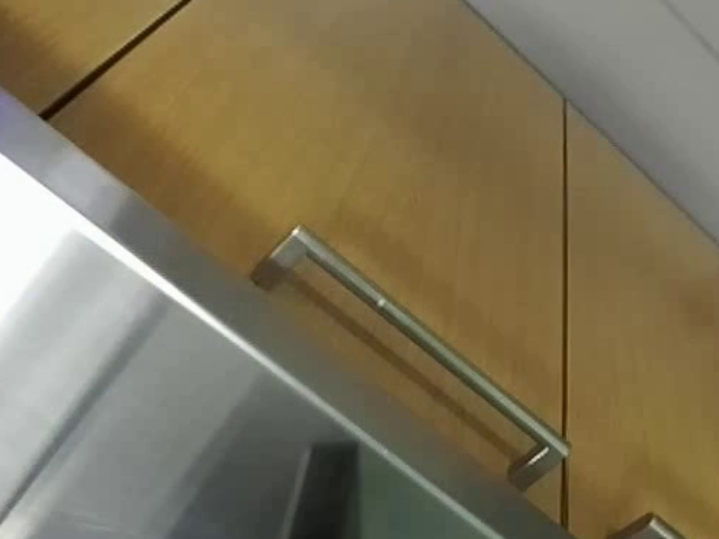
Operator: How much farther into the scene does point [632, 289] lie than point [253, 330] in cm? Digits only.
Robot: 47.2
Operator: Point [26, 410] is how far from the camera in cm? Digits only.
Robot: 44.1
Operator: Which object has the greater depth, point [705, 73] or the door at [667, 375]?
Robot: point [705, 73]
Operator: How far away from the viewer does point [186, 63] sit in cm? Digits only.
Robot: 59.4
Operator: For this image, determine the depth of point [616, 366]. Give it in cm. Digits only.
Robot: 73.0
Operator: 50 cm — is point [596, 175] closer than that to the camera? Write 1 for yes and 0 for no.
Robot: 0
